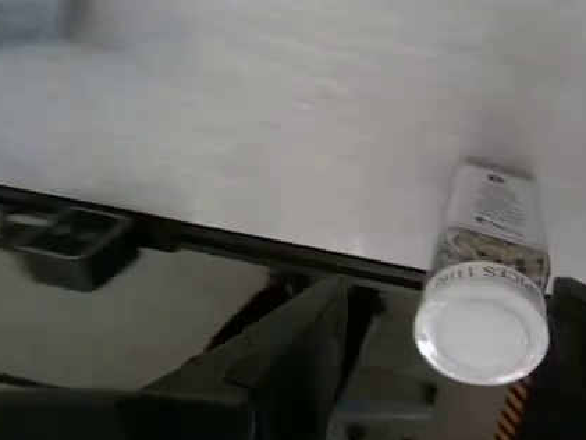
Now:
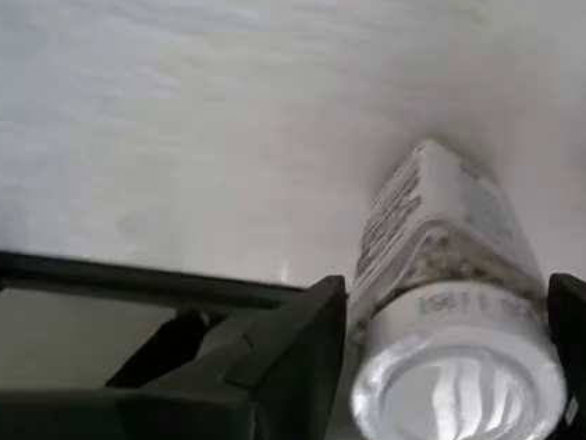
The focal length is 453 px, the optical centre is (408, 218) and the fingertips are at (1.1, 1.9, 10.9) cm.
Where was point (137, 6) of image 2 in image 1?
[287, 55]
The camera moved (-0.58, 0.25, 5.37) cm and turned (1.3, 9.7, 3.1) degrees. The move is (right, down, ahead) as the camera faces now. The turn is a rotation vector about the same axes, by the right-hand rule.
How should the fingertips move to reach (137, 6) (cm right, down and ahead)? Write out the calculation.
Match in image 1: (287, 55)
Lens distortion: small
Without the rotation = (287, 55) rotated by (-1.3, -9.7, -3.1) degrees = (192, 66)
Parallax in y = 66 - 6 = 60 px
Pixels from centre = 66 - 218 = -152 px
Depth = (focal length * move down - pixels from centre * move ahead) / parallax = (453 * 0.25 - (-152) * 5.37) / 60 = (113.25 - (-816.24)) / 60 = 929.49 / 60 = 15.5 cm
Right of the camera: about -9.5 cm
Down from the camera: about -7.4 cm
From the fingertips = (right, down, depth) - fingertips = (-9.5, -7.4, 15.5) - (1.1, 1.9, 10.9) = (-10.6, -9.3, 4.6) cm
If I closed now, would that point be between the fingertips? no
